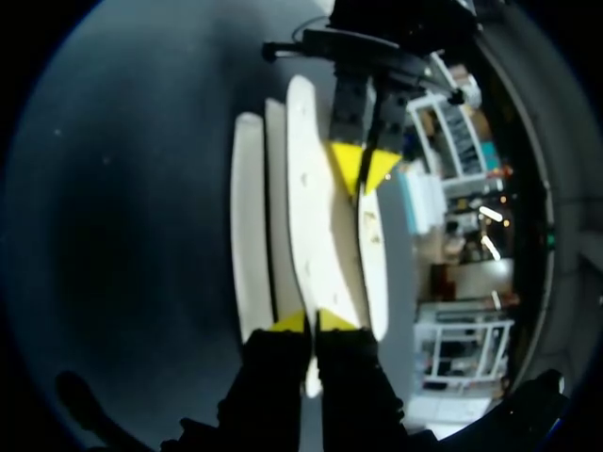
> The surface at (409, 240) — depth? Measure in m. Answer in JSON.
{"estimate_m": 0.443}
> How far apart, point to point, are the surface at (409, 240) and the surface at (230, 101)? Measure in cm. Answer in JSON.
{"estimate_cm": 45.3}
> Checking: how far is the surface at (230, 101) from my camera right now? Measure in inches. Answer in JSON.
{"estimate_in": 5.1}
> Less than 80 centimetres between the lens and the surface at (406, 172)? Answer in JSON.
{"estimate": false}
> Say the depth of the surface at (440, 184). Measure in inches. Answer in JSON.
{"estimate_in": 53.4}
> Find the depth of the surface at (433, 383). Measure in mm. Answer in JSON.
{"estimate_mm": 2444}
